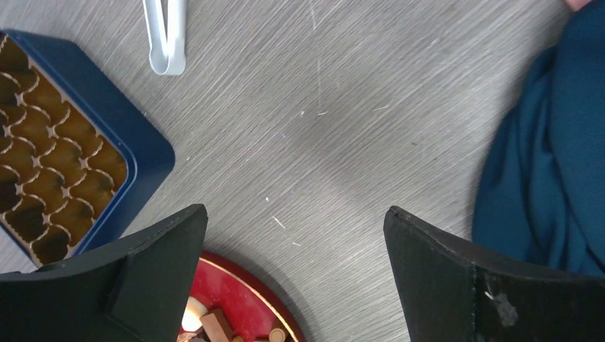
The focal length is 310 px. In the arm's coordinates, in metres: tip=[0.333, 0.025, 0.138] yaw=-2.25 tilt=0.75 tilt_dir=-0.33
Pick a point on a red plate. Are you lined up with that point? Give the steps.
Red plate: at (227, 288)
Going straight down, the gripper lands at: (339, 170)
Error right in the image ~ -0.115 m
Error up in the image ~ -0.133 m
Image right, in the arm's axes = (cos(yaw), sin(yaw)) = (cos(-2.25), sin(-2.25)) = (-0.628, -0.778)
Image up, in the arm's axes = (-sin(yaw), cos(yaw)) = (0.778, -0.628)
Move = error right * image right + error up * image up = -0.115 * (-0.628, -0.778) + (-0.133) * (0.778, -0.628) = (-0.031, 0.173) m
Target = tip + move = (0.333, 0.025) + (-0.031, 0.173) = (0.302, 0.198) m
Distance to move = sqrt((-0.031)**2 + 0.173**2) = 0.176 m
Lined up (within 0.02 m)? 0.176 >= 0.02, so no
